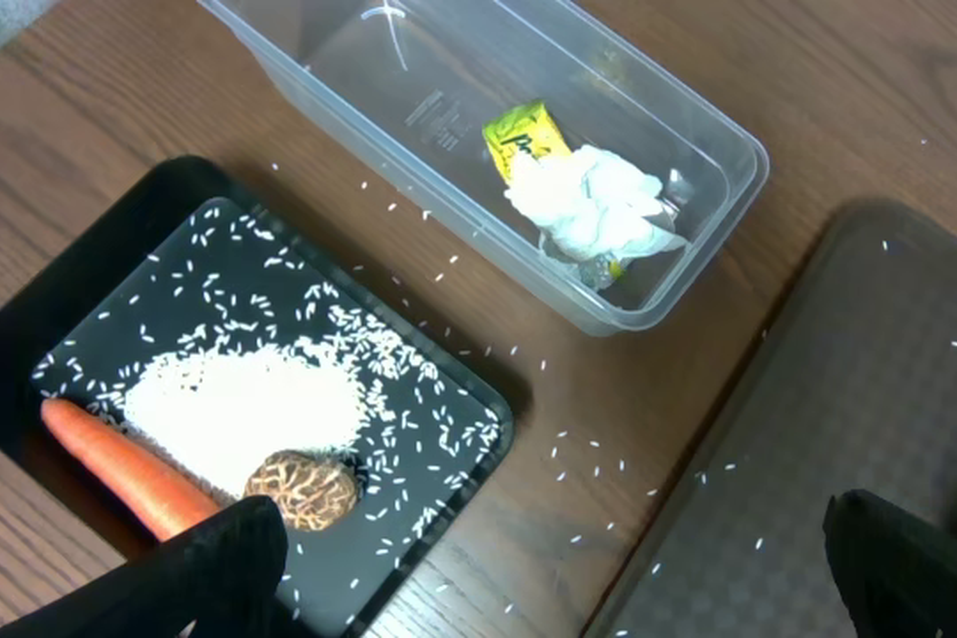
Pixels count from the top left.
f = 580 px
<question>Which ways, and how much each, should the gripper shift so its fingertips land on the yellow-green wrapper at (523, 132)? Reply in plain English.</question>
<answer>That's 2.2 cm left, 1.8 cm up and 31.6 cm forward.</answer>
<question>Tell me if the tool tip is pointed at the box at (669, 291) with no more than 5 cm of miss.</question>
<answer>nope</answer>
<question>What's the horizontal offset of the carrot at (117, 477) from the tool tip in this view? Reply in plain English.</question>
<answer>Something like 24.7 cm left.</answer>
<question>What side-to-side motion aligns the claw with the black tray at (341, 282)? Reply in plain English.</question>
<answer>13.5 cm left to line up with the black tray at (341, 282).</answer>
<question>How far ahead, along the approach direction, is the box at (669, 291) from the gripper fingers? Reply in plain English.</question>
<answer>20.2 cm or so.</answer>
<question>Depth to the carrot at (117, 477), please. Reply in plain English.</question>
<answer>32.1 cm or so.</answer>
